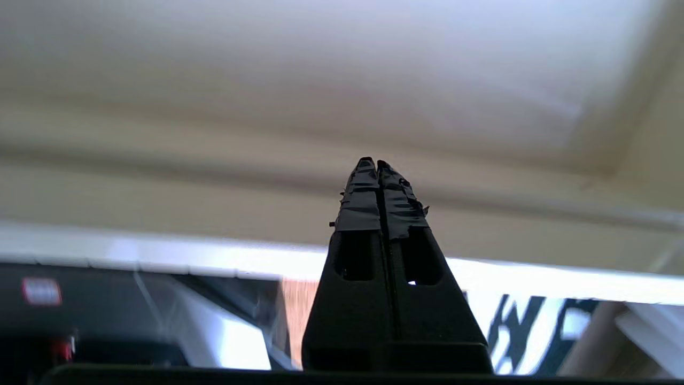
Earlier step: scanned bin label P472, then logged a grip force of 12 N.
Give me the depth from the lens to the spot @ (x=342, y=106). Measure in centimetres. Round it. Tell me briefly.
22 centimetres, roughly.
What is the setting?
Indoors, by a pale shelf-like surface
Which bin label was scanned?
P472
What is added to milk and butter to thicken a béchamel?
Flour
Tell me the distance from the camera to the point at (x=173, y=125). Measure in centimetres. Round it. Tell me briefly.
Its depth is about 22 centimetres.
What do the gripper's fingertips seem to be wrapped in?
They seem to be wrapped in black tape.
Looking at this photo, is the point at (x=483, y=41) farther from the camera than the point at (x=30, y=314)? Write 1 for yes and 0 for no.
0
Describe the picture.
A black gripper with its fingers together points toward a blurry, cream-coloured surface with a bright white edge, with dark and striped shapes blurred below.
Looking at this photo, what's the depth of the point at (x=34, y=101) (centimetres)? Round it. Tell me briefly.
Roughly 21 centimetres.
